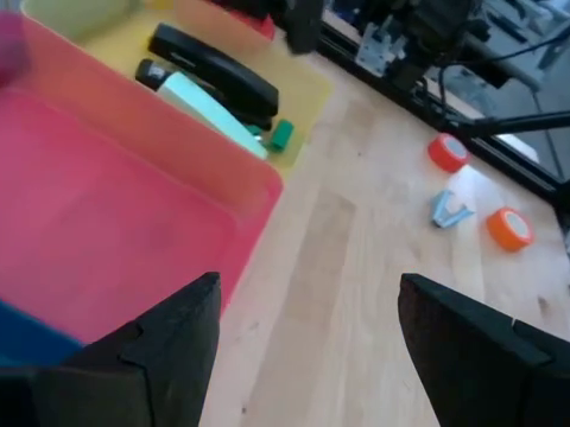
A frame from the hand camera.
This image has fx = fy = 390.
Query: Is the black stapler right of the gripper or left of it?
a: left
b: right
Result: a
Query: Along the approach direction, how far must the gripper still advance to reach the black stapler?
a: 2 inches
b: 7 inches
c: 4 inches
d: 13 inches
Result: d
